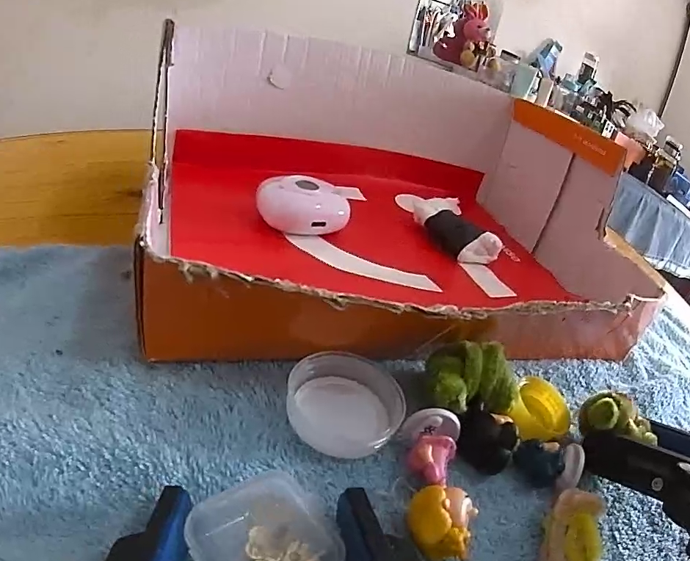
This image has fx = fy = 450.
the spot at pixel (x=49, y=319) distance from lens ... 15 centimetres
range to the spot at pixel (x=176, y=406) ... 14 centimetres
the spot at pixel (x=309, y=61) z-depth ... 30 centimetres
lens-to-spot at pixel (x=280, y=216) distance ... 24 centimetres
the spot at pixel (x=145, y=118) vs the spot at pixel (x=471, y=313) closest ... the spot at pixel (x=471, y=313)
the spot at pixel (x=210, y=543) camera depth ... 9 centimetres
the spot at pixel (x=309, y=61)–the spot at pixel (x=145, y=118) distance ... 105 centimetres
